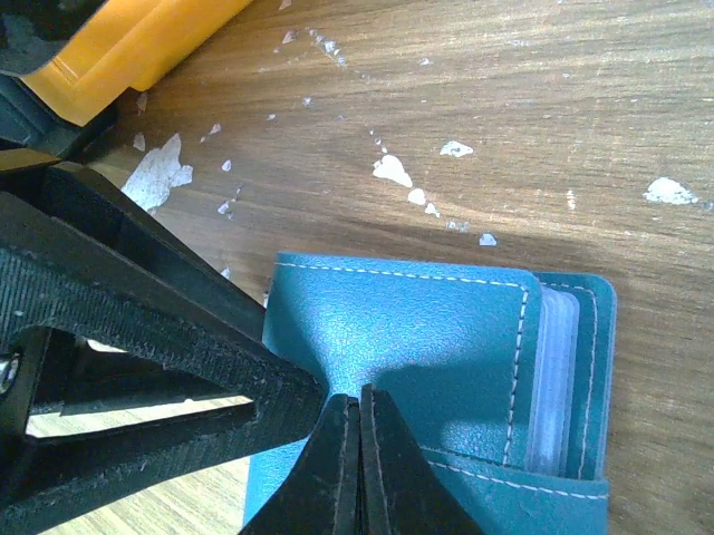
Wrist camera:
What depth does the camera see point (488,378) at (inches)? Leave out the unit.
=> 3.5
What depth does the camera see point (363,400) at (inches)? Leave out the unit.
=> 3.4
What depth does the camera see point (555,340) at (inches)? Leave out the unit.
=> 3.5
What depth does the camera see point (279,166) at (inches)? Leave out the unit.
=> 5.8
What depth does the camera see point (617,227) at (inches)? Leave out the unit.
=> 3.7
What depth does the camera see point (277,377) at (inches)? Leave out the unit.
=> 3.7
